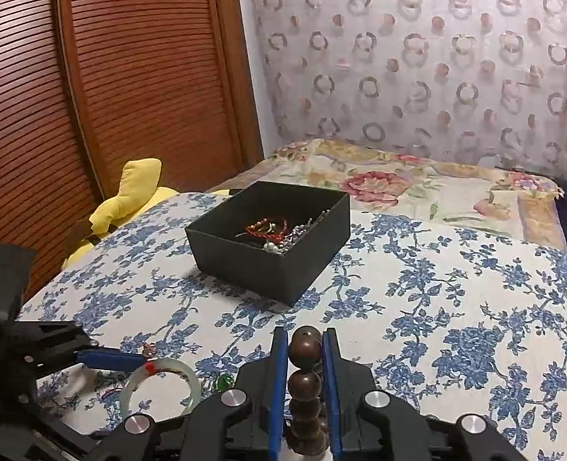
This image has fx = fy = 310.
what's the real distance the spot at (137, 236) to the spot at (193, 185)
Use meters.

About 0.830m.

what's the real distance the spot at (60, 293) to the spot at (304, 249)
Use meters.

About 0.353m.

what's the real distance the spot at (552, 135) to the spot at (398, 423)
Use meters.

About 2.173m.

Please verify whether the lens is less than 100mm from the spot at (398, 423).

Yep.

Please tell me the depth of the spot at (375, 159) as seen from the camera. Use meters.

About 1.363m.

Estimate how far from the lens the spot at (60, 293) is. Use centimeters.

About 35.3cm.

